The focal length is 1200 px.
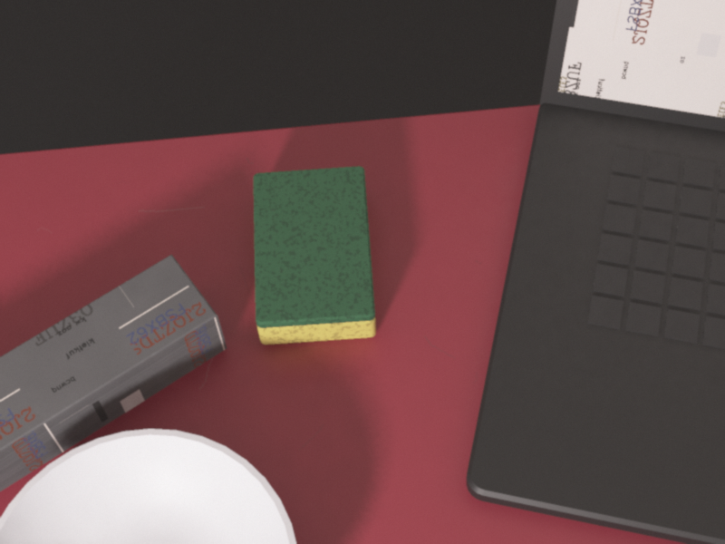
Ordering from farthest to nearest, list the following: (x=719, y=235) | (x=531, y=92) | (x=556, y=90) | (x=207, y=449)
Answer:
(x=531, y=92), (x=556, y=90), (x=719, y=235), (x=207, y=449)

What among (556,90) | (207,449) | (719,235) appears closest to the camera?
(207,449)

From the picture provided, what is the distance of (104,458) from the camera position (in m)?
0.559

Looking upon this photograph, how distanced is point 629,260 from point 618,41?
4.65 inches

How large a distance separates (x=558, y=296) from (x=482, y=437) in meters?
0.088

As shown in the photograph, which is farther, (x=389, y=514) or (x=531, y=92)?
(x=531, y=92)

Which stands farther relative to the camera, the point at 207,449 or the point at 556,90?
the point at 556,90

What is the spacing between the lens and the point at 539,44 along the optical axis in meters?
1.705

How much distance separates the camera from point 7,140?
1.651 metres

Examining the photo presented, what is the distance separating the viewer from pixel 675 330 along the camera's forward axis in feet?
1.966

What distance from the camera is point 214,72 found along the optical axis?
1700mm

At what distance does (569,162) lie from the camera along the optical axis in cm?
65.4

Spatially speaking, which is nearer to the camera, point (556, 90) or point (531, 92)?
point (556, 90)

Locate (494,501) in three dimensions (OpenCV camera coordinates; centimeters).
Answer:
(6.2, 10.8, 56.7)

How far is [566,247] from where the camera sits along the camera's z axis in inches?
24.68

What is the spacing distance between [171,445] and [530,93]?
119.5cm

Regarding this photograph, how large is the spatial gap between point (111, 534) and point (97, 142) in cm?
114.6

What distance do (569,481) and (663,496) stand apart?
0.044m

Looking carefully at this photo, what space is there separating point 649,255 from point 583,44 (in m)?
0.119

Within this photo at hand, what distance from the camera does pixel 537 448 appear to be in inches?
22.50

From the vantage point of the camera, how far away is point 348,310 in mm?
597

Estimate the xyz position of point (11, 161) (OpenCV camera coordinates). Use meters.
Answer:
(-0.199, -0.062, 0.681)

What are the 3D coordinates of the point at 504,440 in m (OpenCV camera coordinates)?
(0.068, 0.080, 0.574)
